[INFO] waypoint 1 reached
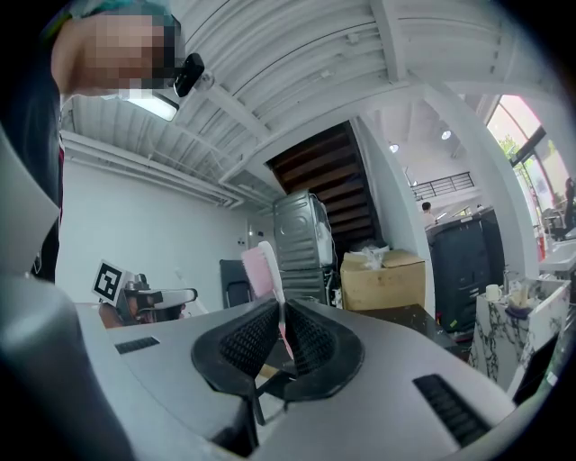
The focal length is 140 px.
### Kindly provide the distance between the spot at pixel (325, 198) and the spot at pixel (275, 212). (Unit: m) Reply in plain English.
Around 1.04 m.

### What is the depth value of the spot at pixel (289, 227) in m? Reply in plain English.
That's 1.46 m.

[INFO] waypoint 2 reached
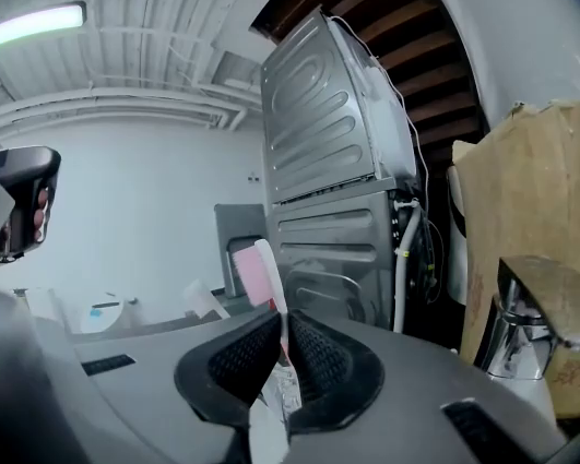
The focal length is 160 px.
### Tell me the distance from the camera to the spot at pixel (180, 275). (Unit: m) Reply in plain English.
I'd estimate 1.58 m.

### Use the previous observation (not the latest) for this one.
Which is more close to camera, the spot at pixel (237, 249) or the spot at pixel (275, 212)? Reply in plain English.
The spot at pixel (275, 212) is closest.

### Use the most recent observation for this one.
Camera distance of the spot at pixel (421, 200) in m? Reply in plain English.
Around 0.52 m.

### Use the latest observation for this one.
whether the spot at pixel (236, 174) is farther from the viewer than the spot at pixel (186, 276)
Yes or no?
Yes.

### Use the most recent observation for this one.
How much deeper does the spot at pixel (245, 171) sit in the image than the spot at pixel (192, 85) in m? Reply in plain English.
That's about 1.01 m.

